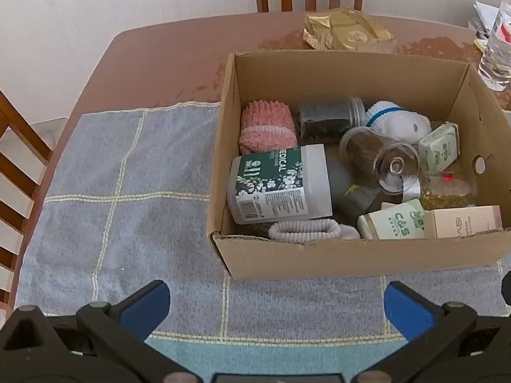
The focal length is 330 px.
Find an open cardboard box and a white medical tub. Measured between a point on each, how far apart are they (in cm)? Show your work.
Open cardboard box: pixel (370, 256), depth ≈ 24.1 cm
White medical tub: pixel (277, 185), depth ≈ 25.5 cm
Offset across the image ≈ 8.9 cm
Depth offset = 25.5 − 24.1 = 1.4 cm
Total distance = √(offset across the image² + depth offset²) = √(8.9² + 1.4²) = 9.0 cm
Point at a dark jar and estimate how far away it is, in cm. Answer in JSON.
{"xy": [328, 121], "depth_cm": 34.9}
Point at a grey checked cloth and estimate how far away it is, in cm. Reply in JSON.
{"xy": [126, 196], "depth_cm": 36.0}
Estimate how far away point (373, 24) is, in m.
0.433
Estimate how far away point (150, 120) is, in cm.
42.2
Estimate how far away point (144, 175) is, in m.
0.374
